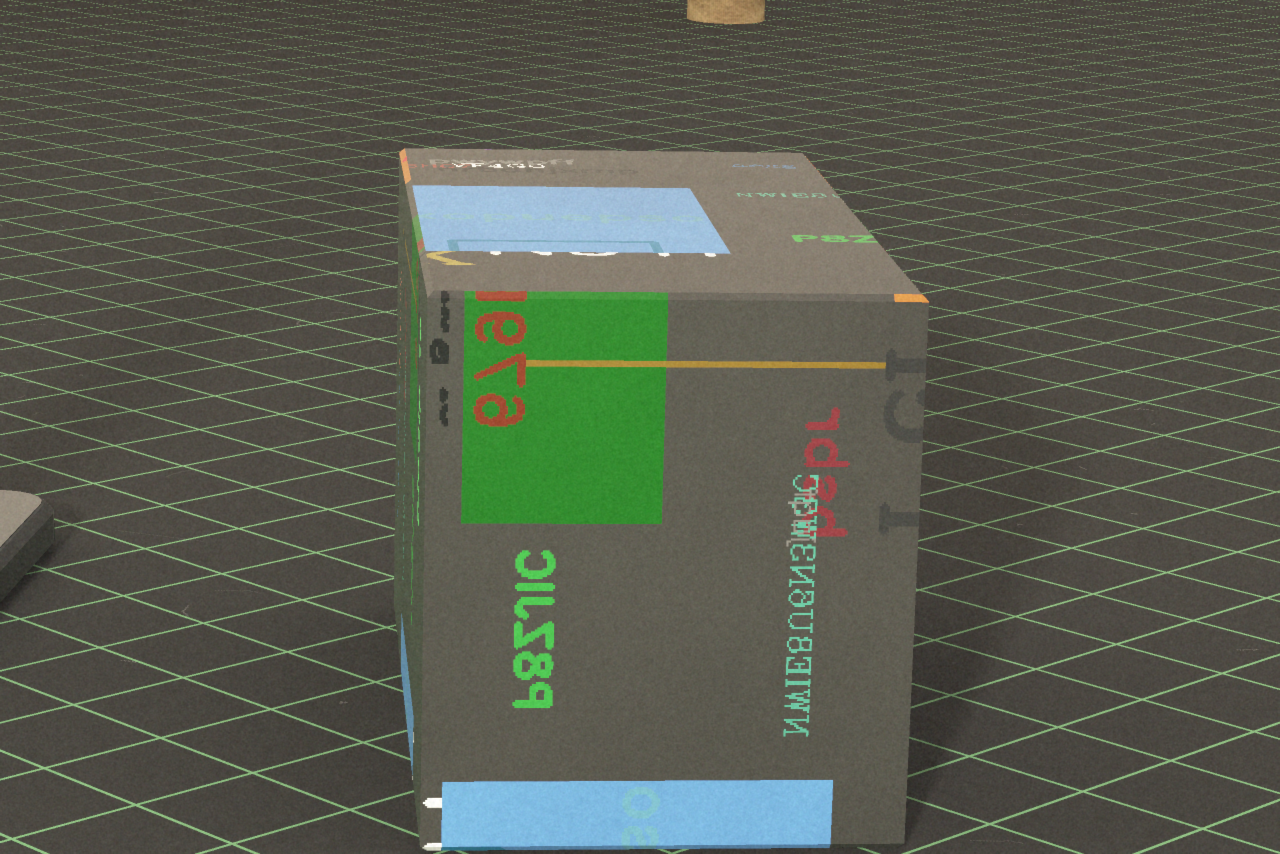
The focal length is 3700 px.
Looking through the camera, the spot at pixel 479,800 is about 47.8cm away.
Looking through the camera, the box at 653,503 is about 47.1cm away.
Looking through the camera, the spot at pixel 890,674 is about 47.9cm away.
Looking through the camera, the spot at pixel 555,718 is about 47.6cm away.
Looking through the camera, the spot at pixel 813,461 is about 47.2cm away.
Looking through the camera, the spot at pixel 822,181 is about 55.1cm away.
The spot at pixel 851,835 sits 48.4cm from the camera.
The Euclidean distance from the spot at pixel 890,674 to the box at 653,503 measures 3.9cm.
